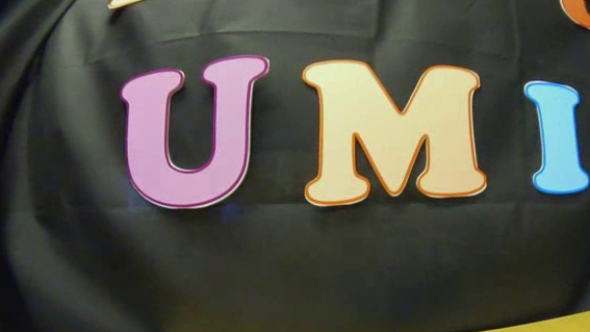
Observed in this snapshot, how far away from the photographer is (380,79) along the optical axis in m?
0.609

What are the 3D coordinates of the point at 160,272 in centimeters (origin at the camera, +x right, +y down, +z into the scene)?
(-28.9, 21.8, 61.5)

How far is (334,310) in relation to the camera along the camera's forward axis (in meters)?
0.573

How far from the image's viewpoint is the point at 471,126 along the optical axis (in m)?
0.570

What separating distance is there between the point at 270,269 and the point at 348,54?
1.585 feet

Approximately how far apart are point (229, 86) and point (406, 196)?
0.400 metres

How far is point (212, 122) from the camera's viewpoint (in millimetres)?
621

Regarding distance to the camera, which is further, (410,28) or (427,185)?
(410,28)

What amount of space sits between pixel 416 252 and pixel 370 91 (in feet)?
1.156

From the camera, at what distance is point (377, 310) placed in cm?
56.2

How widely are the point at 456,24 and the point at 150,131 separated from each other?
67.7 centimetres

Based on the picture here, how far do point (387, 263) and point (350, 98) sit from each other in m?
0.352

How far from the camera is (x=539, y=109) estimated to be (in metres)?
0.557

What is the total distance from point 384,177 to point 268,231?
233 millimetres

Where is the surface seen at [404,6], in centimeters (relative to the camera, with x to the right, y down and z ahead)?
(19.9, -41.6, 64.5)

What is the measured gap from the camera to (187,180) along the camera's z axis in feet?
1.990

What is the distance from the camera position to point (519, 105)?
57.0 cm

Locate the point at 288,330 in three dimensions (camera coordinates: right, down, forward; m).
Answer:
(-0.032, 0.356, 0.584)

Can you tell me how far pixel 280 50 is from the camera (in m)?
0.637

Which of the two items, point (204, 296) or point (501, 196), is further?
point (204, 296)
